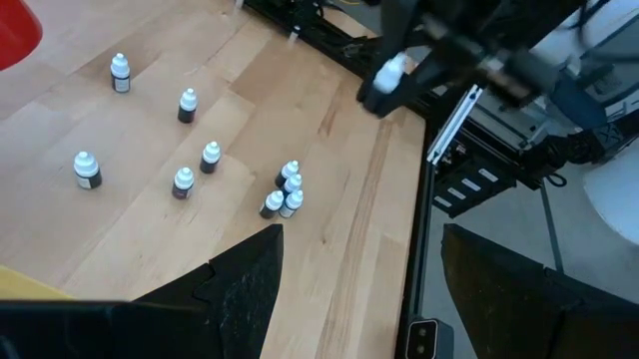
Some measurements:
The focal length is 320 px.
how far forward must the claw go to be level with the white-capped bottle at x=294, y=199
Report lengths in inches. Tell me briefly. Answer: 9.5 inches.
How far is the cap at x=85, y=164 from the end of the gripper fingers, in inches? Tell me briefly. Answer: I'd put it at 11.2 inches.
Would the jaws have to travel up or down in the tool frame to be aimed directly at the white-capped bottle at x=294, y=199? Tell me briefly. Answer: Go down.
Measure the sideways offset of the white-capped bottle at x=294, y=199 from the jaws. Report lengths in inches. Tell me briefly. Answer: About 1.7 inches left.
